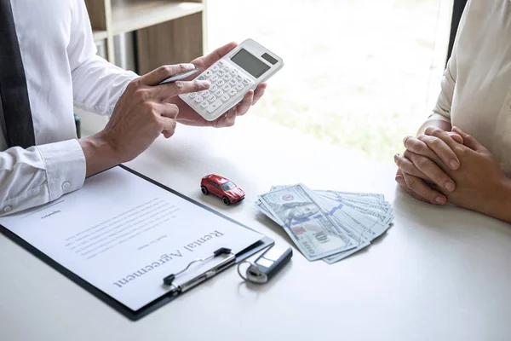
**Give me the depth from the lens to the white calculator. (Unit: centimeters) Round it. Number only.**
147

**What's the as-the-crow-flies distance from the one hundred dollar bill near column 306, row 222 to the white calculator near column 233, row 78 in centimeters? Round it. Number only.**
31

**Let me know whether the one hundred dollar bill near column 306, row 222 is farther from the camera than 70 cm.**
Yes.

